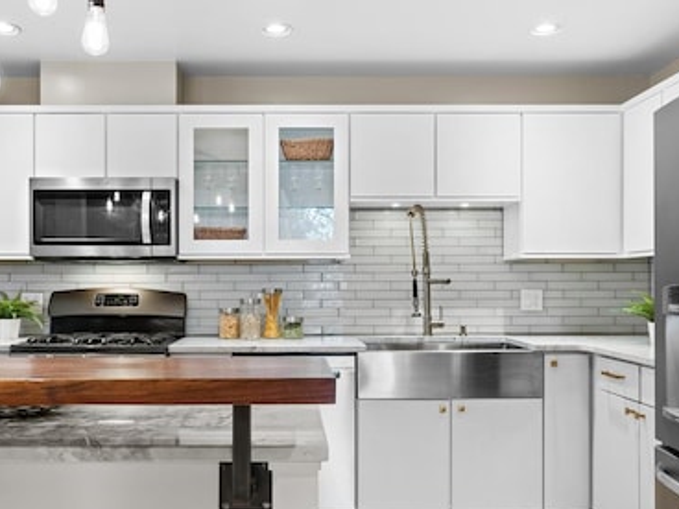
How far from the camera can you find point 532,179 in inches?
160

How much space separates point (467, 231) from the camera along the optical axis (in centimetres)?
437

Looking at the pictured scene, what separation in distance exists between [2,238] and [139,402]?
119 inches

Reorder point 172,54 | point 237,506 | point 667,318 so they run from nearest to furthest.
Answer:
point 237,506
point 667,318
point 172,54

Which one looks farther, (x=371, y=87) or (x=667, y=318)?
(x=371, y=87)

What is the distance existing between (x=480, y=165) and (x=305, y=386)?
3.00m

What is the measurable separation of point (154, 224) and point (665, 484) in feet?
8.60

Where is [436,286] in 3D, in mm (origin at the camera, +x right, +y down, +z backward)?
(557, 190, -4339)

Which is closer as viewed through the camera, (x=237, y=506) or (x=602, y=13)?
(x=237, y=506)

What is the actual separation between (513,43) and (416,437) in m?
2.03

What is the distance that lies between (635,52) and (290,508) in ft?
11.2

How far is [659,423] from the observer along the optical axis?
7.77ft

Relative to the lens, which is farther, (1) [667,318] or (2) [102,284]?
(2) [102,284]

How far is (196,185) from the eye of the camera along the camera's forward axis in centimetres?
394

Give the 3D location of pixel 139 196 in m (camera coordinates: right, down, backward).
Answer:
(-1.05, -0.30, -3.82)

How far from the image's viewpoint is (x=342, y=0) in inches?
127

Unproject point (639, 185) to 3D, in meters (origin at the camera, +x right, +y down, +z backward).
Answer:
(1.49, -0.34, -3.82)

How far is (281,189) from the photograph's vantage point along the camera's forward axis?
3.96 m

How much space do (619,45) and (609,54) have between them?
0.48ft

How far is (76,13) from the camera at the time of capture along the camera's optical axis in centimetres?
331

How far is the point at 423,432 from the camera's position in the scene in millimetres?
3675

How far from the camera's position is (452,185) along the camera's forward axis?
13.2 ft

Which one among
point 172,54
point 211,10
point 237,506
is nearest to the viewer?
point 237,506
